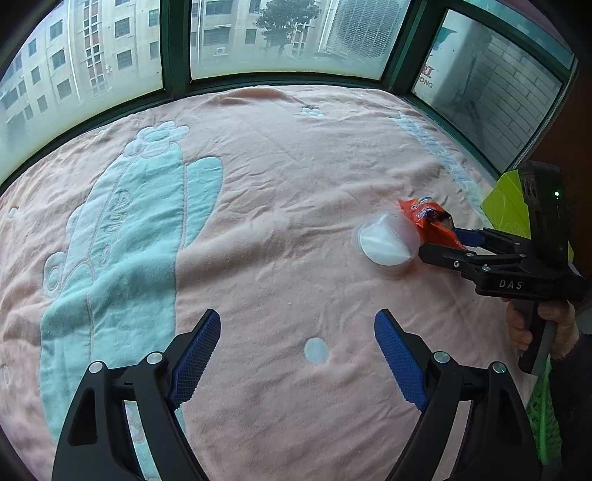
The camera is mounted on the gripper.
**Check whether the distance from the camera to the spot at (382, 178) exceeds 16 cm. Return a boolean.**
True

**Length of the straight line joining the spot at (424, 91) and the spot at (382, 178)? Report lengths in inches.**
30.7 in.

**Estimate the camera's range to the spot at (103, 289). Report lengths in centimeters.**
14.1 cm.

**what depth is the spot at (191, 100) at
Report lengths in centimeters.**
31.1 cm.

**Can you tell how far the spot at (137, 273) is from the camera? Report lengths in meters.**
0.153 m.

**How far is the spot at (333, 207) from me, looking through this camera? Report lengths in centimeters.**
22.7 cm.

